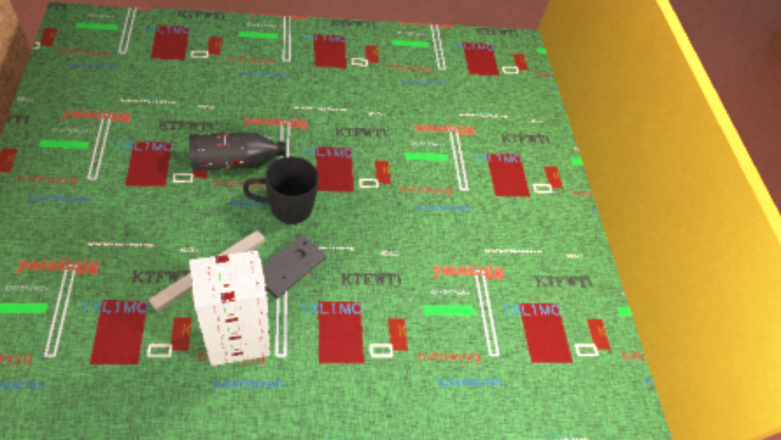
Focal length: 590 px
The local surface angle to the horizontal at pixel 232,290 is 1 degree.
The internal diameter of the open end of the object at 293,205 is 3.5 in.
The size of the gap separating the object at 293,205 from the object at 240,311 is 7.4 in.
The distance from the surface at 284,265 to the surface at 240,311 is 9.4 in.
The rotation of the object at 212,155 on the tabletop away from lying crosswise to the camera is 10 degrees.
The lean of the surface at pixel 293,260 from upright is 83 degrees.
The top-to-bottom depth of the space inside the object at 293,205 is 3.2 in.
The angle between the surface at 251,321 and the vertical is 0 degrees.
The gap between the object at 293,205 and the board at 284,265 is 1.1 in.
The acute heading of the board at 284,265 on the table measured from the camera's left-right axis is 49 degrees.
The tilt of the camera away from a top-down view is 38 degrees.
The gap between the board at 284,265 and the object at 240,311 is 1.6 in.
